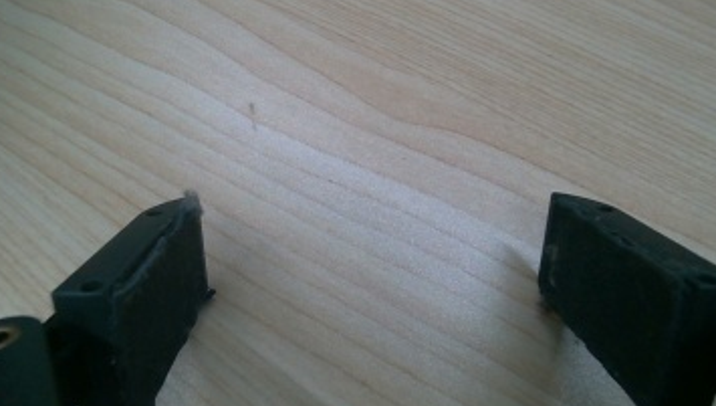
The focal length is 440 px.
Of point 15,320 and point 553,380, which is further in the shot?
point 553,380

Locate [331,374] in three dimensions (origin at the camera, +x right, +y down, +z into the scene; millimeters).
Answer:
(-6, 36, 93)

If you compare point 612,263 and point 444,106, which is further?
point 444,106

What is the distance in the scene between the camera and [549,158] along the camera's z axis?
4.77 inches

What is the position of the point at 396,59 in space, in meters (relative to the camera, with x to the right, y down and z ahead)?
(0.012, -0.045, 0.135)

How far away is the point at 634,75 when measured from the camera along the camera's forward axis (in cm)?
13.7

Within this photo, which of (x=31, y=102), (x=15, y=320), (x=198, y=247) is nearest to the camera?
(x=15, y=320)

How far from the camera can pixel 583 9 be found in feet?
0.49

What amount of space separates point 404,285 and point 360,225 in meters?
0.02

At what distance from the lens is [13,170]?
4.37 inches

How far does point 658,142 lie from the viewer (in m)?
0.13

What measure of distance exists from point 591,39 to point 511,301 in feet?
0.31

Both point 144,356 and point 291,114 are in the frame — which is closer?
point 144,356

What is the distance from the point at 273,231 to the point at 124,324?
0.05 metres

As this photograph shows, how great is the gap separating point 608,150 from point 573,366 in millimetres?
61

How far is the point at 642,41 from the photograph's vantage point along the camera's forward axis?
0.472ft

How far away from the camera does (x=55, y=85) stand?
0.12 meters

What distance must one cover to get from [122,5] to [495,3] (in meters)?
0.13

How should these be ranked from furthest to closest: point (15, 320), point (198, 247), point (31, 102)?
1. point (31, 102)
2. point (198, 247)
3. point (15, 320)

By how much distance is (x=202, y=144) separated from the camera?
0.12 metres

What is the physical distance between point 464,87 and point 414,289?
0.06 metres

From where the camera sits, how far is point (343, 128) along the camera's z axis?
122 millimetres

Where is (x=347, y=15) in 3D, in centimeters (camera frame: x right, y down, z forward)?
(-0.3, -6.3, 14.4)
